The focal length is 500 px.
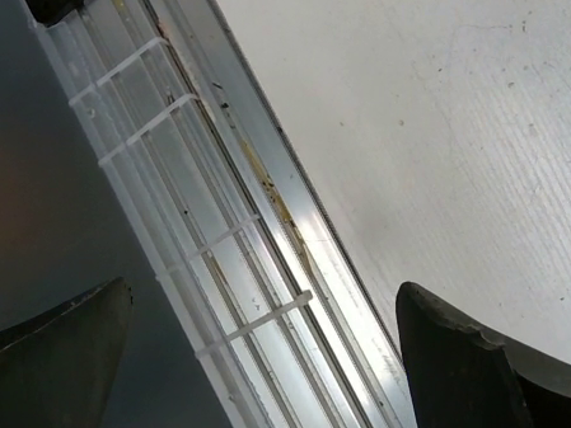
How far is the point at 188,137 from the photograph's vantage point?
1.213ft

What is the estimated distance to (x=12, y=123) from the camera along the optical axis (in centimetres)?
41.3

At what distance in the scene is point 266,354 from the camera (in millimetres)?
355

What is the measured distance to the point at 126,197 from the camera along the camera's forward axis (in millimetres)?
383

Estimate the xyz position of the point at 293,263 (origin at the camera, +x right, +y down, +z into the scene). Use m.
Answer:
(0.005, 0.035, 0.349)

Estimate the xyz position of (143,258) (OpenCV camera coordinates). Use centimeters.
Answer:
(-10.9, 3.4, 38.1)

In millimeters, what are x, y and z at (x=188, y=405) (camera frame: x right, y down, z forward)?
(-74, 147, 375)

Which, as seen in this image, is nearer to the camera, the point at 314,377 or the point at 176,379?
the point at 314,377

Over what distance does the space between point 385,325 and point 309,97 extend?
159 millimetres

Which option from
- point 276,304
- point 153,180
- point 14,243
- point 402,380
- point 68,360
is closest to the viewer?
point 68,360

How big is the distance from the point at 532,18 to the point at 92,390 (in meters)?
0.300

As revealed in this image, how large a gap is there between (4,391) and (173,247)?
11.55 inches

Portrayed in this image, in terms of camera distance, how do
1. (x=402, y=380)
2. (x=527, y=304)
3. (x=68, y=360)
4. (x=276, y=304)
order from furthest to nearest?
(x=276, y=304)
(x=402, y=380)
(x=527, y=304)
(x=68, y=360)

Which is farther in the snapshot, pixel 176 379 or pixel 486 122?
pixel 176 379

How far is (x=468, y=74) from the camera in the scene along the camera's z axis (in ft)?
0.995

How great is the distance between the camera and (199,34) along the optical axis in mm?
366

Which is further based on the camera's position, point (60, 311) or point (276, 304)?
point (276, 304)

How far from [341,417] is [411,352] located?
9.11 inches

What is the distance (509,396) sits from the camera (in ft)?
0.249

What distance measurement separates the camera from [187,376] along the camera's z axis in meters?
0.374

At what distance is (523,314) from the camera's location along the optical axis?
0.299 metres

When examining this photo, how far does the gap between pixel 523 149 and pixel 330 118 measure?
0.119 metres

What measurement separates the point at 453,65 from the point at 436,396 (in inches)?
9.63
